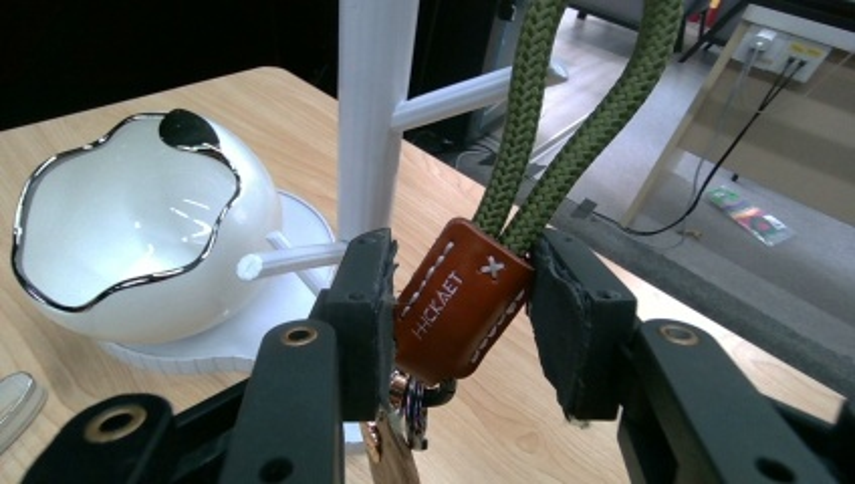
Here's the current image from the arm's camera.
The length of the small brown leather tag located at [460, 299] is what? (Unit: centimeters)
3.4 cm
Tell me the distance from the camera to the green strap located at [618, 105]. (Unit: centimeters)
8.2 cm
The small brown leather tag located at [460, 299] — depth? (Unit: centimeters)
8.9 cm
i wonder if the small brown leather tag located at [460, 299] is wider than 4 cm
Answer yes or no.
No
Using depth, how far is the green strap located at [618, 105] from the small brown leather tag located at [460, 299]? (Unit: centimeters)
4.8 cm
